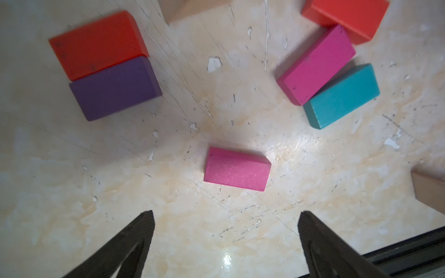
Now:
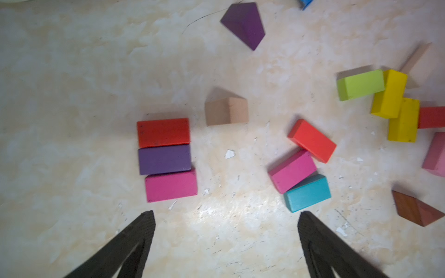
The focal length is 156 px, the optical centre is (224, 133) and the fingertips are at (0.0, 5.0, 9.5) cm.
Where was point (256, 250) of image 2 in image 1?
[276, 187]
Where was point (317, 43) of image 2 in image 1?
out of view
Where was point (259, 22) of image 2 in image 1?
out of view
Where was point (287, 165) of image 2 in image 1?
[307, 57]
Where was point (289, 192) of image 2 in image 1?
[313, 100]
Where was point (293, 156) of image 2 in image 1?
[315, 43]
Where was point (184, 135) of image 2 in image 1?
[130, 42]
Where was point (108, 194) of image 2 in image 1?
[64, 156]
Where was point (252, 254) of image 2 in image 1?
[272, 193]
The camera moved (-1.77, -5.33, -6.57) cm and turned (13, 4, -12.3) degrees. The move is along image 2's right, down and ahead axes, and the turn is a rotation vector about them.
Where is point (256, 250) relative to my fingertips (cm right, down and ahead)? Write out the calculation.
Match in image 1: (276, 187)
Lens distortion: small, but non-square pixels can throw off triangulation
Depth by eye ≈ 22.0 cm
Right of the camera ≈ 4.6 cm
Down from the camera ≈ 15.5 cm
Offset = (right, down, depth) − fingertips = (4.6, 15.5, 22.0) − (0.0, 5.0, 9.5) = (4.6, 10.5, 12.5) cm
Between the fingers? no
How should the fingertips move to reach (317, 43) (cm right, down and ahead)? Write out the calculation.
Match in image 1: out of view, so can't triangulate
Depth by eye ≈ 22.3 cm
Right of the camera ≈ 13.3 cm
Down from the camera ≈ -12.1 cm
Offset = (right, down, depth) − fingertips = (13.3, -12.1, 22.3) − (0.0, 5.0, 9.5) = (13.3, -17.1, 12.8) cm
Between the fingers? no
